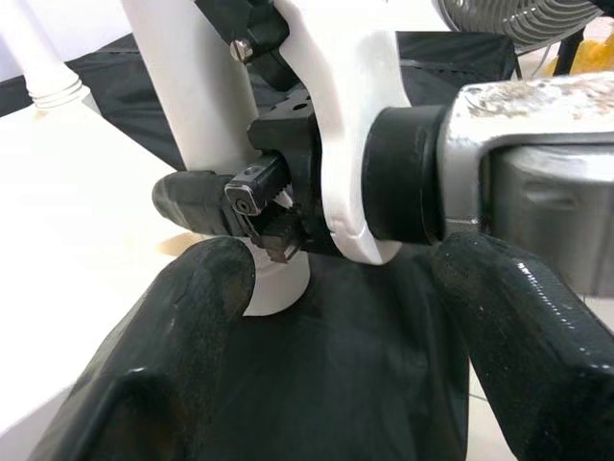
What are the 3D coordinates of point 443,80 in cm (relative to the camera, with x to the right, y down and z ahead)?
(14.9, -16.7, 44.0)

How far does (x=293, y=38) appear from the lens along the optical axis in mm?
102

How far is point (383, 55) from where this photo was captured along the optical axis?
0.120 m

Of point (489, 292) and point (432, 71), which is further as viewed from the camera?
point (432, 71)

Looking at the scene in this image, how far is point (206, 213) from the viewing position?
0.157 meters

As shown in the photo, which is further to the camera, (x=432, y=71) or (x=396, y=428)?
(x=432, y=71)

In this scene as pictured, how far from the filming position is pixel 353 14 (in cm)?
10.6

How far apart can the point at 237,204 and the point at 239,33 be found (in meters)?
0.050

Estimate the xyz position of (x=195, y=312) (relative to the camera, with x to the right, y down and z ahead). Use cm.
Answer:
(-2.0, 1.4, 6.7)

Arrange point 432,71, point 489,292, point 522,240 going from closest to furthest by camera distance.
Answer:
point 489,292 → point 522,240 → point 432,71

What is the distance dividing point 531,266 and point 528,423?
26mm

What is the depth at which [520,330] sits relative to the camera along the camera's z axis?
6.3 cm

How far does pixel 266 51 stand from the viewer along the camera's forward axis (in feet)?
0.344

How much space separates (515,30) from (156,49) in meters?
0.496

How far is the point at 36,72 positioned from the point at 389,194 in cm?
37.5

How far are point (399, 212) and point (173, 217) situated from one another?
11.3 cm

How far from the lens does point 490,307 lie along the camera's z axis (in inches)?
2.84

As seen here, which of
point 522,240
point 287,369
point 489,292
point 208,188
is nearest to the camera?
point 489,292

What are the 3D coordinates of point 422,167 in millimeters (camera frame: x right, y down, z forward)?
(30, -16, 106)

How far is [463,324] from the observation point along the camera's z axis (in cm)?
8.5

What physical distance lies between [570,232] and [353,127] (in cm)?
6.0

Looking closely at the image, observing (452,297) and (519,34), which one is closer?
(452,297)

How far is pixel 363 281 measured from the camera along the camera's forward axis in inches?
8.93
